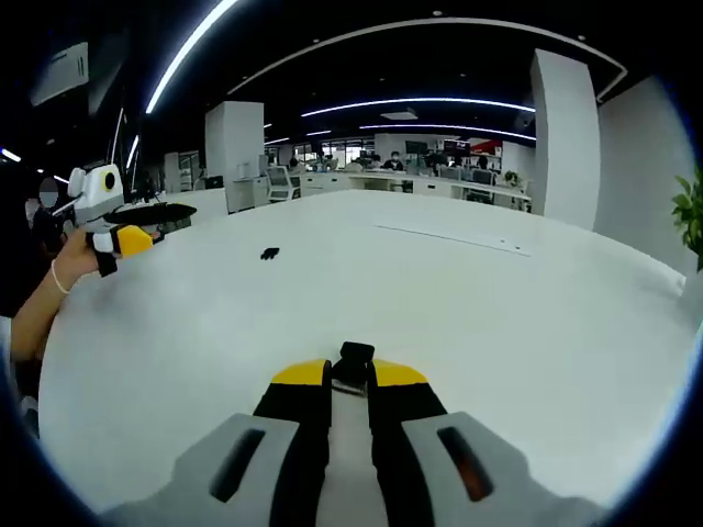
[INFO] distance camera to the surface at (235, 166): 3896 millimetres
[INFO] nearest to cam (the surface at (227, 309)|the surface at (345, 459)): the surface at (345, 459)
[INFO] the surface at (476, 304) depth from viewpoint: 194 millimetres
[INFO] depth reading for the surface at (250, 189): 4199 millimetres
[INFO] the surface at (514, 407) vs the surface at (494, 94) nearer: the surface at (514, 407)
